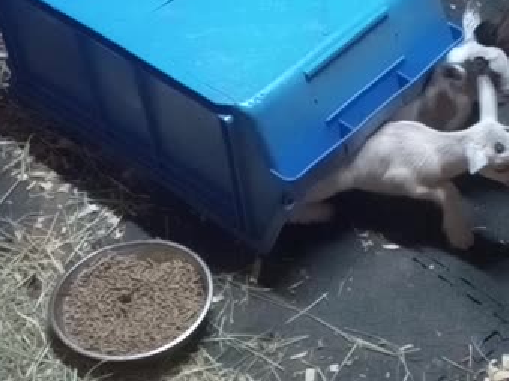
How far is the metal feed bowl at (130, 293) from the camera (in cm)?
192.4
